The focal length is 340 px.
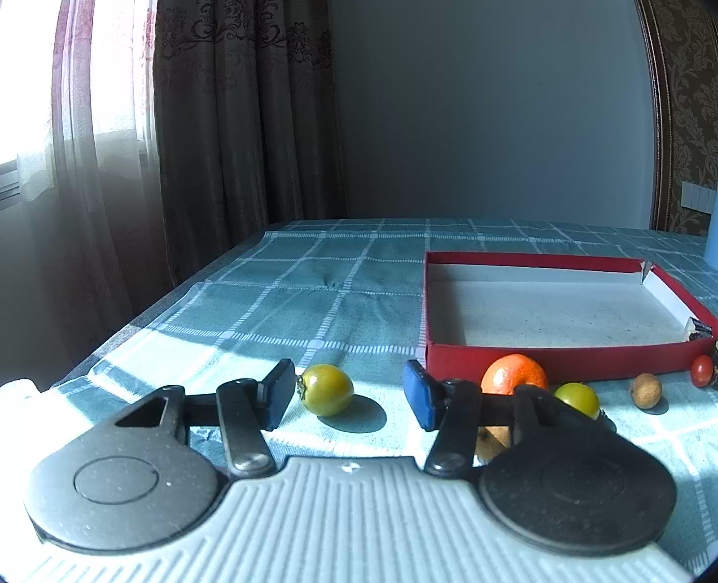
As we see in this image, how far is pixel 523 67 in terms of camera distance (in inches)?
35.87

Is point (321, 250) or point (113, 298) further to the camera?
point (113, 298)

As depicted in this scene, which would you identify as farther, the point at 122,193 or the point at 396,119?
the point at 396,119

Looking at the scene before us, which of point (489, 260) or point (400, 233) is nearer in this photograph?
point (489, 260)

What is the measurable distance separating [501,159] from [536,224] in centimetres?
61.7

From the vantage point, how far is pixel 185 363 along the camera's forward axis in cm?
26.2

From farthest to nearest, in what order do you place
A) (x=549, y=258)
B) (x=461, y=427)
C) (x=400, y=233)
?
(x=400, y=233) → (x=549, y=258) → (x=461, y=427)

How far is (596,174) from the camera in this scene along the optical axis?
0.935 metres

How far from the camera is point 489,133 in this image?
3.526 ft

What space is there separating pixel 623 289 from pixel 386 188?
3.624ft

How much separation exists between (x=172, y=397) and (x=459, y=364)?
7.15 inches

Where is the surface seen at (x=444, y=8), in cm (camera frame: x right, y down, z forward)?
(35.8, -107.2, 92.2)

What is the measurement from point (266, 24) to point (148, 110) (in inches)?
19.72

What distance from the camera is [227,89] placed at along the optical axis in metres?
0.717

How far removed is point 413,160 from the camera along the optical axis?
1.238m

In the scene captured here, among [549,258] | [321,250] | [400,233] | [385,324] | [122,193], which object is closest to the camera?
[385,324]

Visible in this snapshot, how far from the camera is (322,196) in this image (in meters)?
1.269

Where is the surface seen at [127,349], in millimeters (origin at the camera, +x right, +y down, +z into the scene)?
(-229, 65, 281)

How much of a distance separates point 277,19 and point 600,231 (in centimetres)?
107.9

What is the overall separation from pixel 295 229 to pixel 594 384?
0.594 m

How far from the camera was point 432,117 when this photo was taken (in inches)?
44.78

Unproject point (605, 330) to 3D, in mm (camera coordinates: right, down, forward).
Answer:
(248, 44, 256)

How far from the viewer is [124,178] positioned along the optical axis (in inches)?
24.15
